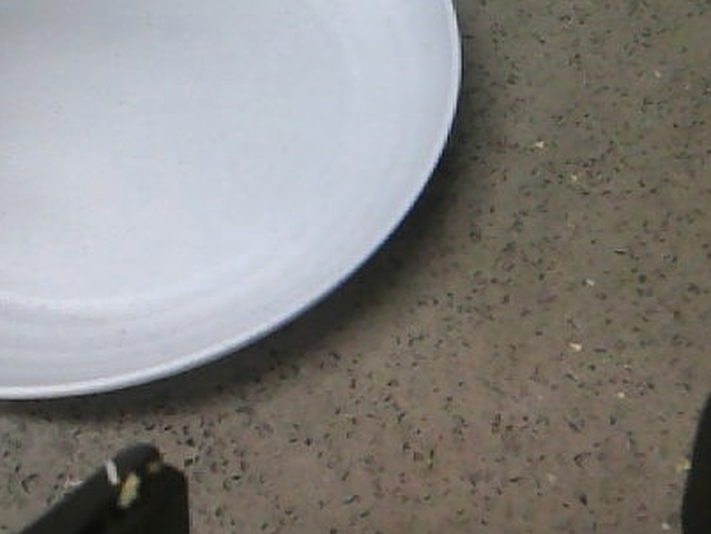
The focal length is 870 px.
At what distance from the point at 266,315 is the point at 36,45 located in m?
0.15

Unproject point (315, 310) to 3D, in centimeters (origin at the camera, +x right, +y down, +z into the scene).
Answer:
(-1.2, 1.3, 25.9)

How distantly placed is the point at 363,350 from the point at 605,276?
77 mm

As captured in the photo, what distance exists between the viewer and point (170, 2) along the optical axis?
1.059 ft

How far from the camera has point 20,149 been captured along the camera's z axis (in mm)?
291

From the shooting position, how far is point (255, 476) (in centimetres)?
23.4

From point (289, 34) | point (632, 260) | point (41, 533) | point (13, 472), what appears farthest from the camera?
point (289, 34)

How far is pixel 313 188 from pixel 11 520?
124mm

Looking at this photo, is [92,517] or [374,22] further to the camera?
[374,22]

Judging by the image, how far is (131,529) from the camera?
99 mm

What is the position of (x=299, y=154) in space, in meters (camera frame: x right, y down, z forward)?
(-0.018, -0.036, 0.284)

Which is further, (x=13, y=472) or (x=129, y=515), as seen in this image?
(x=13, y=472)

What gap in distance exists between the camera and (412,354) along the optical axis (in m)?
0.25

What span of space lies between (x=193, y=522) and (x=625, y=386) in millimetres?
123

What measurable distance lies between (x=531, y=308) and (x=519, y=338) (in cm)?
1.1

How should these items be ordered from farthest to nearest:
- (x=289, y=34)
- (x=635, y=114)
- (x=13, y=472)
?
1. (x=289, y=34)
2. (x=635, y=114)
3. (x=13, y=472)

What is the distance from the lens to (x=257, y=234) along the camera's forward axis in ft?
0.88

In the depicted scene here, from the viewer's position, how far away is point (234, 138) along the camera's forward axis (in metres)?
0.29

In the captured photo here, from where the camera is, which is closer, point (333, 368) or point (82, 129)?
point (333, 368)

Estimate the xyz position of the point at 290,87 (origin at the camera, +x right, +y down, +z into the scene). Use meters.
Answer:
(-0.022, -0.061, 0.300)

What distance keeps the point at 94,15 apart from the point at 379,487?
0.20 metres

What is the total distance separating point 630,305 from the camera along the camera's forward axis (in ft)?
0.83

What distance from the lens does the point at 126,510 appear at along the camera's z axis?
0.10 m
